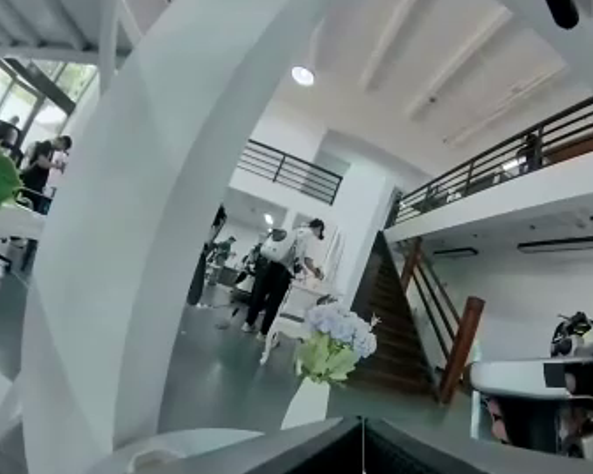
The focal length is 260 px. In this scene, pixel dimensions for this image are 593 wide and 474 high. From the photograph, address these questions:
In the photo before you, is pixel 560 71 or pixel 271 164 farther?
pixel 271 164

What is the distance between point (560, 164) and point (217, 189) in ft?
9.344

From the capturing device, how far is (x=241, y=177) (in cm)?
565.1

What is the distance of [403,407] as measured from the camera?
2.013 m

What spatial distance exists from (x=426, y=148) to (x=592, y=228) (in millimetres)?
4247

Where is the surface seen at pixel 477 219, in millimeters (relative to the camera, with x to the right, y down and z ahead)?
(2219, -301, 2847)

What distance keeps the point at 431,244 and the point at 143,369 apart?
5011 mm

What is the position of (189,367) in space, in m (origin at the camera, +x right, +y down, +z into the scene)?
(-0.848, 0.937, 1.863)

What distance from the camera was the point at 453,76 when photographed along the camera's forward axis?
13.709 feet

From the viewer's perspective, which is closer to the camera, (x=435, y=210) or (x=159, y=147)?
(x=159, y=147)

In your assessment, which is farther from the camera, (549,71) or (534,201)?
(549,71)

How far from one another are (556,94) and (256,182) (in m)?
5.721

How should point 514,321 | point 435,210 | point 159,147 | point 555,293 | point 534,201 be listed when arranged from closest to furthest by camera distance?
point 159,147 → point 534,201 → point 555,293 → point 514,321 → point 435,210

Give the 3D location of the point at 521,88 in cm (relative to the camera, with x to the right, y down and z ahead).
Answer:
(362.3, -280.0, 338.8)

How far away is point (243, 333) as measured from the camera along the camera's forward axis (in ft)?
9.761

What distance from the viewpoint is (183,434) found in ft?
1.489

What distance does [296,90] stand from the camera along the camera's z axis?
5.752 meters

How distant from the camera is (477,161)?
3498mm

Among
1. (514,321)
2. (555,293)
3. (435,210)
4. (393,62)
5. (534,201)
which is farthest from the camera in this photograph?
(393,62)

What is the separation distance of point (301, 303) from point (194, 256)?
229.4 cm

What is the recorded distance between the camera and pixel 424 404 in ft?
7.014

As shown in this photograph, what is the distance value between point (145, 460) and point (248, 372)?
1911 millimetres

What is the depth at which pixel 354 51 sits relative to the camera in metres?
4.791
